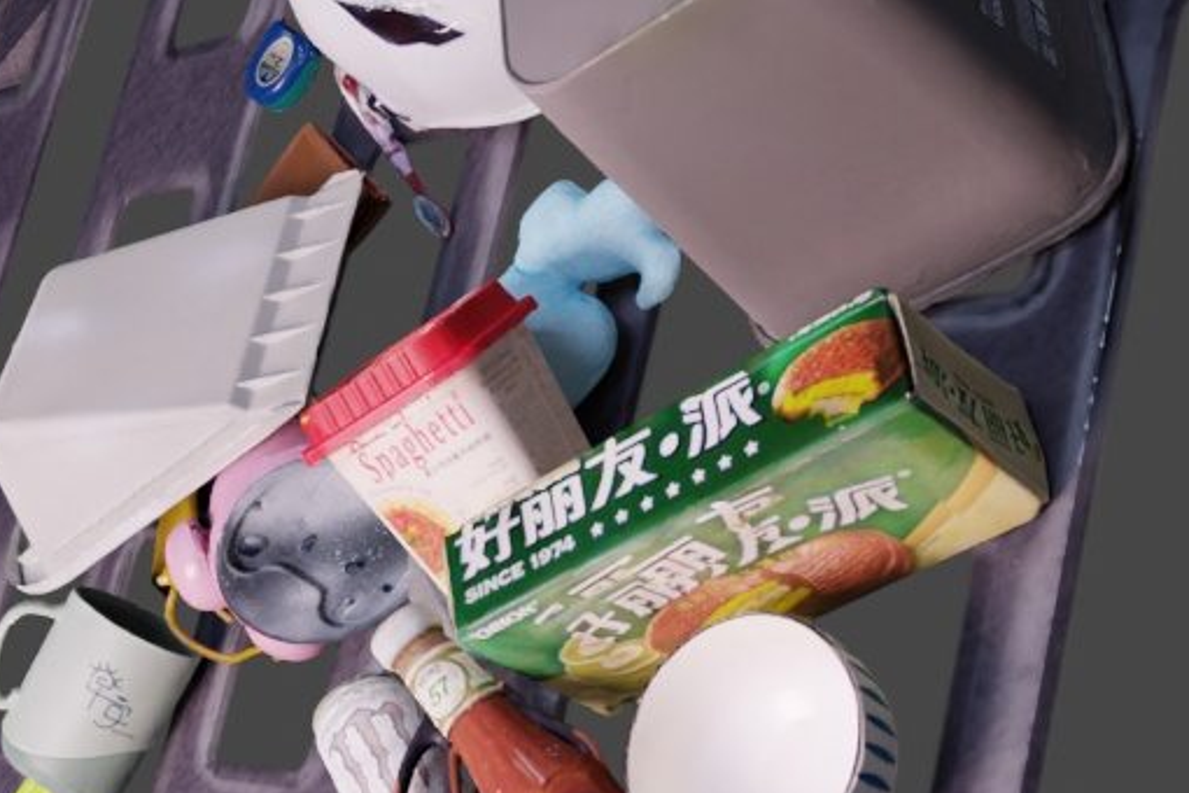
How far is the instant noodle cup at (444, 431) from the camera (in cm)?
104.4
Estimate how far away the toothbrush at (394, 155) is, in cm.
127.7
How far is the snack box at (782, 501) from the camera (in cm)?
92.9
